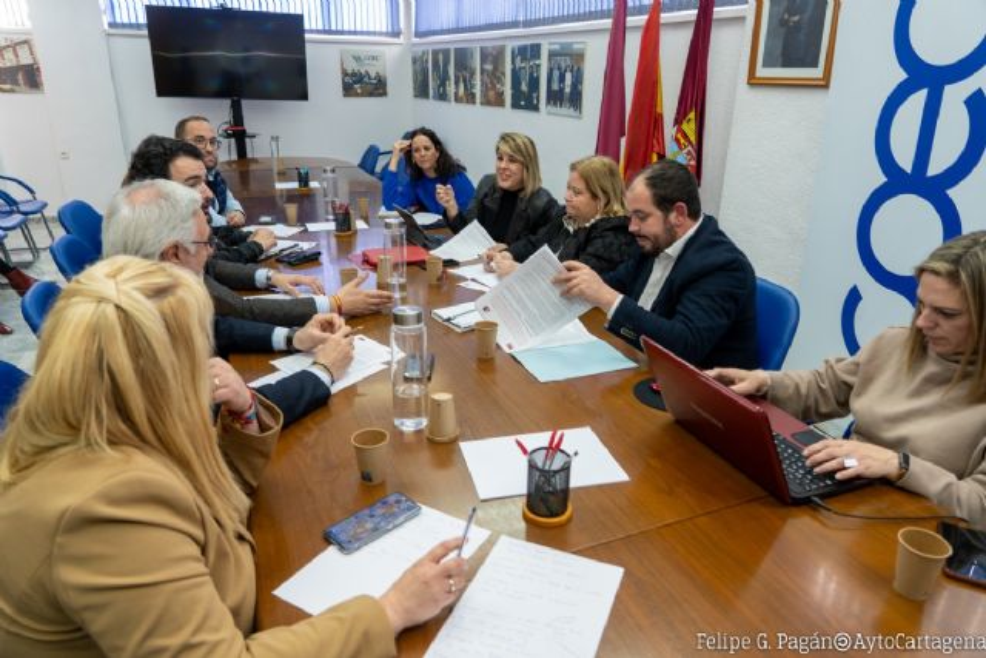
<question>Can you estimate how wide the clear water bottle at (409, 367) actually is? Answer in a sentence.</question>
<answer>That'd be about 6.8 cm.</answer>
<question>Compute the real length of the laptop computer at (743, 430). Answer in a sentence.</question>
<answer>It comes to about 38.4 cm.</answer>
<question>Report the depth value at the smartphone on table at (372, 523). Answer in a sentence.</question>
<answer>The smartphone on table at (372, 523) sits about 115.7 cm away.</answer>
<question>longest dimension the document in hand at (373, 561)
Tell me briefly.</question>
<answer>About 28.3 cm.</answer>
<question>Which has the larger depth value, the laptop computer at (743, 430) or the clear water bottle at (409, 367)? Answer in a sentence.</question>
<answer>The clear water bottle is deeper.</answer>
